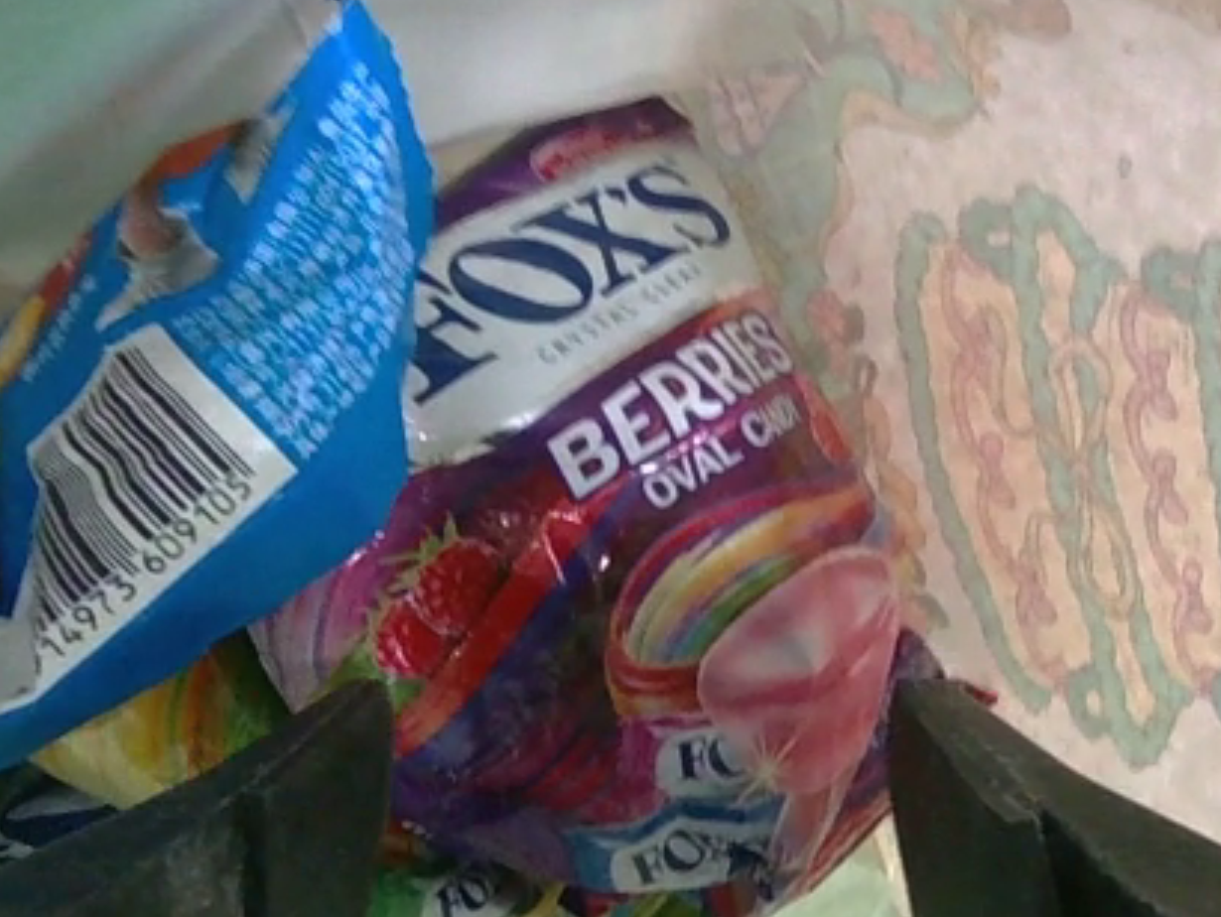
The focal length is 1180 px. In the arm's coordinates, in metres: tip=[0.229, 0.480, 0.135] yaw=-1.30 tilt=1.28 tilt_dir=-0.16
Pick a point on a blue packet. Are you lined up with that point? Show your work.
Blue packet: at (168, 442)
Spot straight below the gripper: (639, 697)
Error right in the picture: about -0.063 m
Error up in the picture: about 0.021 m
Picture right, in the arm's axes = (cos(yaw), sin(yaw)) = (cos(-1.30), sin(-1.30)) = (0.267, -0.964)
Picture up, in the arm's axes = (-sin(yaw), cos(yaw)) = (0.964, 0.267)
Move = error right * picture right + error up * picture up = -0.063 * (0.267, -0.964) + 0.021 * (0.964, 0.267) = (0.003, 0.066) m
New position = tip + move = (0.229, 0.480) + (0.003, 0.066) = (0.232, 0.546) m
Length of the move = sqrt(0.003^2 + 0.066^2) = 0.066 m
Lined up (within 0.02 m)? 0.066 >= 0.02, so no
